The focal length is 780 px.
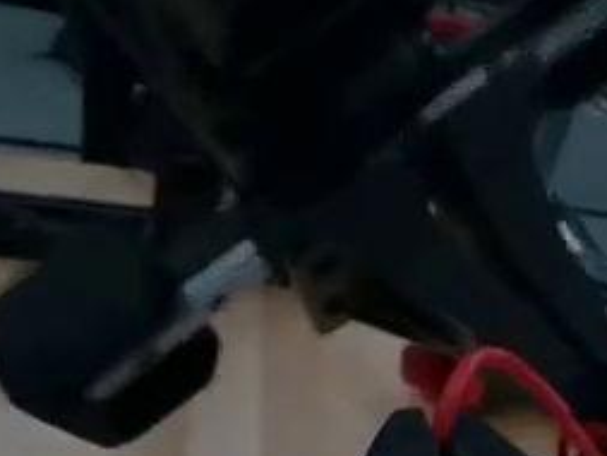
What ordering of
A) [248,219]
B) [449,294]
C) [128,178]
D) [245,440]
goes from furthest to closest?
[128,178], [245,440], [248,219], [449,294]

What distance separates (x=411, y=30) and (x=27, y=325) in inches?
4.13

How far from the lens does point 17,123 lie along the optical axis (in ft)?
8.979

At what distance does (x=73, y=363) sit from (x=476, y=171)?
9.3cm

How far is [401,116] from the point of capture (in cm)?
17.9

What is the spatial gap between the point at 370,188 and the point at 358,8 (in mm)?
41

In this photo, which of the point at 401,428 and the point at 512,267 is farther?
the point at 512,267

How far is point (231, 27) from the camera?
0.520 feet

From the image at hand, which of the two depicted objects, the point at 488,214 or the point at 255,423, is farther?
the point at 255,423

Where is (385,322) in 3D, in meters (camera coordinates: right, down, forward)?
(0.020, 0.023, 0.189)

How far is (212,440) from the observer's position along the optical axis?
45.8cm

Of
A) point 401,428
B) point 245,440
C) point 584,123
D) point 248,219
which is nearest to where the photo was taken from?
point 401,428

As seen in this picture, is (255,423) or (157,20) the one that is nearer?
(157,20)

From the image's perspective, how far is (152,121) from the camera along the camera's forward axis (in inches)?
23.20

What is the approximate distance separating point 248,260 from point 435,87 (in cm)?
5.9

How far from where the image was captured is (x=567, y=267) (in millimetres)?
164

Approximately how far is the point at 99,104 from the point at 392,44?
33.79 inches

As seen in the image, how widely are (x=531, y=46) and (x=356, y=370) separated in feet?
1.242

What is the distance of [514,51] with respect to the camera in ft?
0.611

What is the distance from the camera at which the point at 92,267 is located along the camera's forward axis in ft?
0.543

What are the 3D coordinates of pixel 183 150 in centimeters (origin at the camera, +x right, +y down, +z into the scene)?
(-8.5, -5.5, 57.9)

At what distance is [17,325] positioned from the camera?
6.27 inches

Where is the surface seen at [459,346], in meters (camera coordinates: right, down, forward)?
(0.036, 0.027, 0.174)
